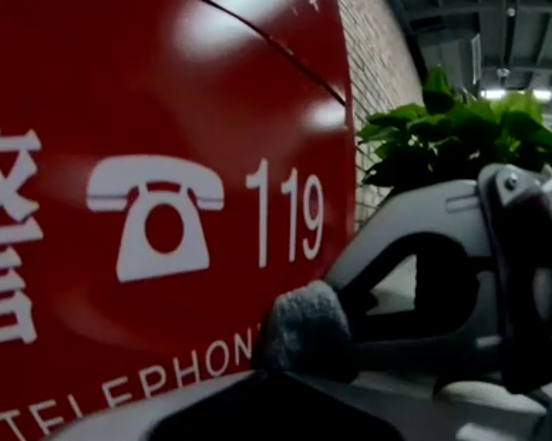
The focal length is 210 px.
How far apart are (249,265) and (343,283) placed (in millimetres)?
50

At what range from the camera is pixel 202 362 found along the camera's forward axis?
0.237 ft

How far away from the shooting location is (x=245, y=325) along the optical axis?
90 mm

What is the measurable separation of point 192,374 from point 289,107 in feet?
0.454

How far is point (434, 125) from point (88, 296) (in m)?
0.500

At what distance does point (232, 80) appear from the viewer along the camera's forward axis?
8.7 cm

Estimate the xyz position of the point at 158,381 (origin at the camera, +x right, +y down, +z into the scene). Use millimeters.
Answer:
(-43, 58, 57)

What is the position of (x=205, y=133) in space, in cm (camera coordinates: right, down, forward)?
(-2.5, -3.3, 7.7)

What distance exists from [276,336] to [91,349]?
0.247 feet

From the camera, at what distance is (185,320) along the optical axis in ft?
0.224

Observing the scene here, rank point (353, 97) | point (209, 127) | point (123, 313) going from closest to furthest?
1. point (123, 313)
2. point (209, 127)
3. point (353, 97)

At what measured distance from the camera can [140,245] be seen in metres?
0.059

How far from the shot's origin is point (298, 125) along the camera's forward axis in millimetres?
121

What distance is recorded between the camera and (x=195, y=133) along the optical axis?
7.4 centimetres

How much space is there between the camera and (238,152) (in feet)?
0.292

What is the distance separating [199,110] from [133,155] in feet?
0.102

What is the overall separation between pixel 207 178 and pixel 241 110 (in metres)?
0.036

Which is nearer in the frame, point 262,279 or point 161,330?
point 161,330

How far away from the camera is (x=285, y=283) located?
0.112 meters

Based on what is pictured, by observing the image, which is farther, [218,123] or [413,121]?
[413,121]

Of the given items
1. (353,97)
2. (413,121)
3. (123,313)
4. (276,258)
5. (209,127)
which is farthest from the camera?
(353,97)

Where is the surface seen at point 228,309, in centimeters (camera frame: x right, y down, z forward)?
(-2.0, 3.7, 8.3)

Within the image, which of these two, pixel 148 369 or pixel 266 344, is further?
pixel 266 344
